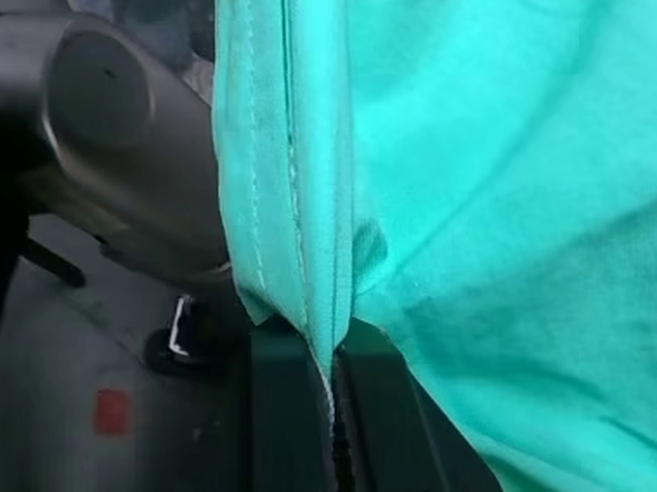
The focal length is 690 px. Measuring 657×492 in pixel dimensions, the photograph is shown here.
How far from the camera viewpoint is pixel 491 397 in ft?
0.367

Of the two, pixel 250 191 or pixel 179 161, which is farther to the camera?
pixel 179 161

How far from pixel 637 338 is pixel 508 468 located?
0.029 meters

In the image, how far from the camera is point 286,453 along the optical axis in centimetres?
6.7

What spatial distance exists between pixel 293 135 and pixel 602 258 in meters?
0.057

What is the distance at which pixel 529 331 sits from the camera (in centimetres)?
11.3

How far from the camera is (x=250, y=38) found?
89mm

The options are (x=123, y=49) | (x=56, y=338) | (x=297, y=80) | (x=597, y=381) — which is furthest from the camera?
(x=56, y=338)

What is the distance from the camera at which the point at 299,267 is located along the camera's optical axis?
85mm

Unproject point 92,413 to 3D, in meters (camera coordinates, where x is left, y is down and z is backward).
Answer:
(0.298, 0.212, -0.830)

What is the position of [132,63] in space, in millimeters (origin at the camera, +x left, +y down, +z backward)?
(97, -91, -331)

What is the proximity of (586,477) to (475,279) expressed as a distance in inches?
1.34

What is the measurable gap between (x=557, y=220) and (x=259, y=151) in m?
0.053

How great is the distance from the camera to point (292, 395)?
0.241 ft

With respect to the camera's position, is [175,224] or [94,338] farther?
[94,338]

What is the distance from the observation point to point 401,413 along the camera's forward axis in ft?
0.242

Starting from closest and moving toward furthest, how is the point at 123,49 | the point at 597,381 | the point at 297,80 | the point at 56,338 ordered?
the point at 297,80 → the point at 597,381 → the point at 123,49 → the point at 56,338

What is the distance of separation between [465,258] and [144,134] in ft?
0.831

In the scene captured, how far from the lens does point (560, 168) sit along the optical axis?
4.79 inches

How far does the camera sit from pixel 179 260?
0.393 m

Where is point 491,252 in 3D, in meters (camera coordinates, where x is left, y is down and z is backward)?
(-0.026, 0.001, -0.117)

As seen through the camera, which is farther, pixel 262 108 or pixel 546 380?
pixel 546 380

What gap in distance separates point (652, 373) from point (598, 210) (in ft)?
0.088
